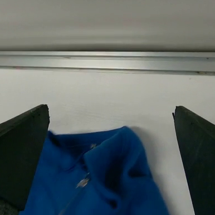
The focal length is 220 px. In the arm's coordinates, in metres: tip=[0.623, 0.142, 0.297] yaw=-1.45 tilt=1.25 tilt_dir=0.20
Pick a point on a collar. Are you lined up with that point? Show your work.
Collar: at (97, 170)
Where the gripper would land if lowered straight down: (152, 145)
Gap right in the picture ~ -0.066 m
Gap up in the picture ~ -0.040 m
Picture right, in the arm's axes = (cos(yaw), sin(yaw)) = (cos(-1.45), sin(-1.45)) = (0.121, -0.993)
Picture up, in the arm's axes = (-sin(yaw), cos(yaw)) = (0.993, 0.121)
Move = gap right * picture right + gap up * picture up = -0.066 * (0.121, -0.993) + (-0.040) * (0.993, 0.121) = (-0.048, 0.061) m
Goal = tip + move = (0.623, 0.142) + (-0.048, 0.061) = (0.575, 0.203) m
Distance to move = sqrt((-0.048)**2 + 0.061**2) = 0.078 m
Lined up (within 0.02 m)? 0.078 >= 0.02, so no
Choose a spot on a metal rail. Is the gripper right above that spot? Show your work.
Metal rail: at (114, 60)
Where the gripper would land if lowered straight down: (152, 145)
Gap right in the picture ~ -0.069 m
Gap up in the picture ~ 0.170 m
Picture right, in the arm's axes = (cos(yaw), sin(yaw)) = (cos(-1.45), sin(-1.45)) = (0.121, -0.993)
Picture up, in the arm's axes = (-sin(yaw), cos(yaw)) = (0.993, 0.121)
Move = gap right * picture right + gap up * picture up = -0.069 * (0.121, -0.993) + 0.170 * (0.993, 0.121) = (0.160, 0.089) m
Goal = tip + move = (0.623, 0.142) + (0.160, 0.089) = (0.783, 0.231) m
Distance to move = sqrt(0.160**2 + 0.089**2) = 0.183 m
Lined up (within 0.02 m)? 0.183 >= 0.02, so no
